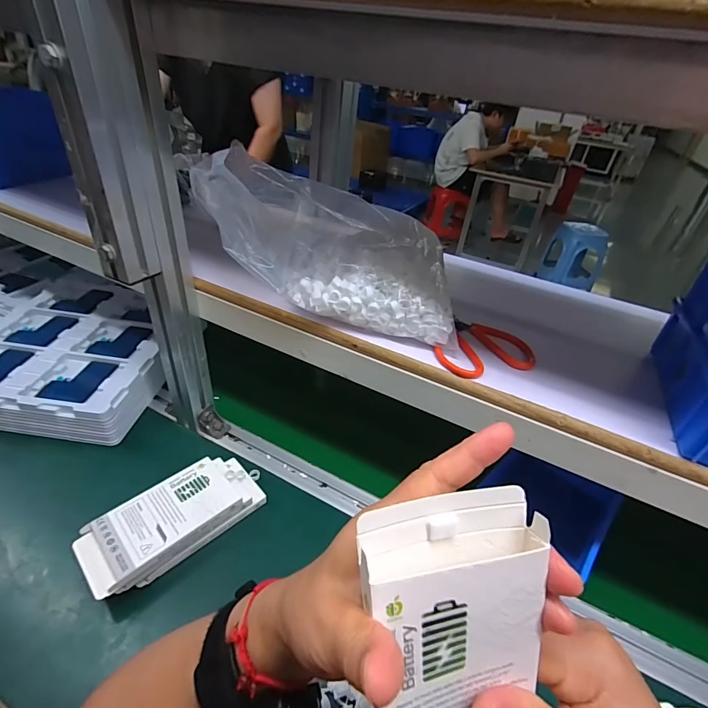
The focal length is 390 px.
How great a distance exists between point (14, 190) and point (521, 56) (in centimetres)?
77.3

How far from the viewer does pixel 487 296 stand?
587 mm

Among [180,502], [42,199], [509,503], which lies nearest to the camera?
[509,503]

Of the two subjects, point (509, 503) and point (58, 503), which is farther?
point (58, 503)

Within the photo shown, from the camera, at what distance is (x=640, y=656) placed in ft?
1.31

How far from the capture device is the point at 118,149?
0.34m

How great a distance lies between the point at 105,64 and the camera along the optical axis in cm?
30.6

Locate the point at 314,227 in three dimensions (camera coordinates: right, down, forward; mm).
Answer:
(-41, -131, 406)

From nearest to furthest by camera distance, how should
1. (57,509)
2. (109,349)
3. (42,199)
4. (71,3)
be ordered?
(71,3) → (57,509) → (109,349) → (42,199)

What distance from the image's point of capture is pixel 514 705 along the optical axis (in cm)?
16.7

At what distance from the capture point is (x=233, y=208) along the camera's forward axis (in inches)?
14.36

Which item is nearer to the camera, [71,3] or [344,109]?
[71,3]

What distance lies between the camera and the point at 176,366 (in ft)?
1.65

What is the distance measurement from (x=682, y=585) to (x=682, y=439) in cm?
32.5

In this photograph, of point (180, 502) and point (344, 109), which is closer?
point (180, 502)

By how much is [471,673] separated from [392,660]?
72mm

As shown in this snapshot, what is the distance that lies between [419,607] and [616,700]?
102 mm

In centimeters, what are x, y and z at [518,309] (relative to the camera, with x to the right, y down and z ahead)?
(24.3, -6.6, 57.9)

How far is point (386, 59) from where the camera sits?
0.27m

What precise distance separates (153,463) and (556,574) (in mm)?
600

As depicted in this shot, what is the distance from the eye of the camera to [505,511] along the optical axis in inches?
6.76

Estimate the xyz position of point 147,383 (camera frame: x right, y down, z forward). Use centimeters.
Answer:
(-30.6, 4.3, 57.9)

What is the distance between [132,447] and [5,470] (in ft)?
0.50
